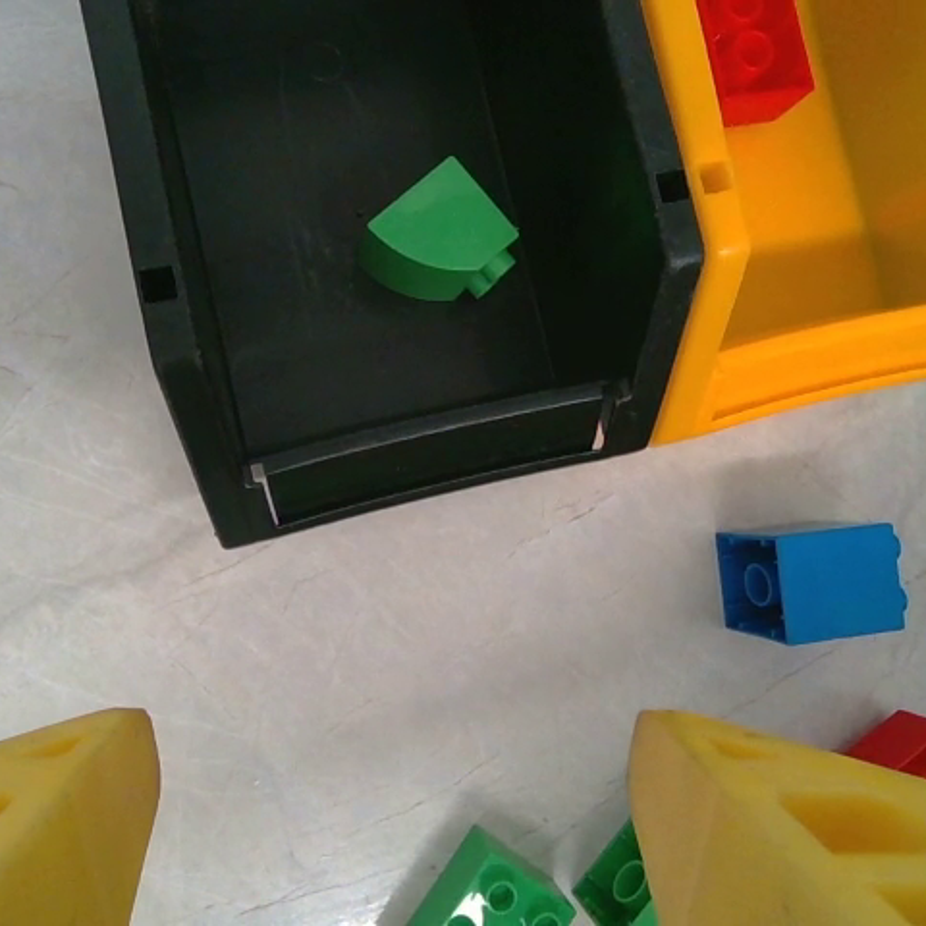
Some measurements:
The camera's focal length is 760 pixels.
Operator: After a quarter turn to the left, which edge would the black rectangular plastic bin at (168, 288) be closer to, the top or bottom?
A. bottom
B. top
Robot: A. bottom
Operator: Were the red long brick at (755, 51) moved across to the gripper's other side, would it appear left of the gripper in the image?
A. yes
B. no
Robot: A. yes
